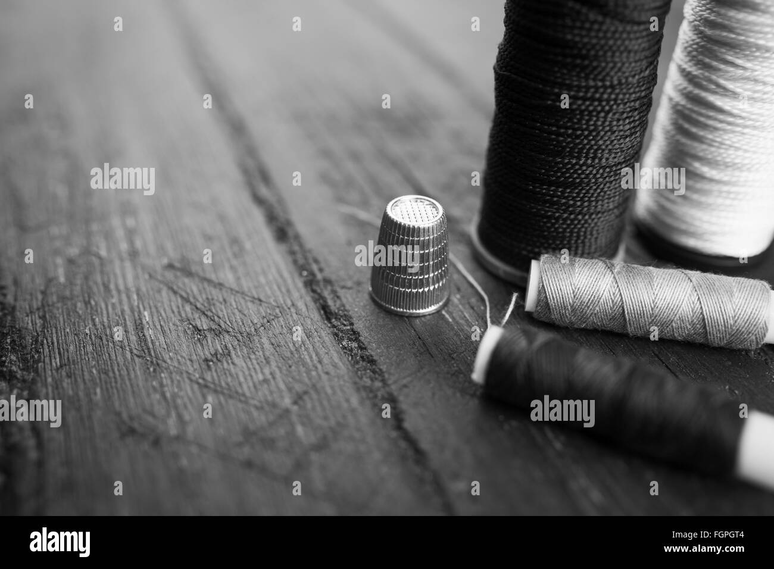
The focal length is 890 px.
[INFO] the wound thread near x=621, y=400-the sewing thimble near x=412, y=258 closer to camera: the wound thread
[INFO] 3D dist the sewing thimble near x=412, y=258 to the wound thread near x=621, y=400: 0.05 m
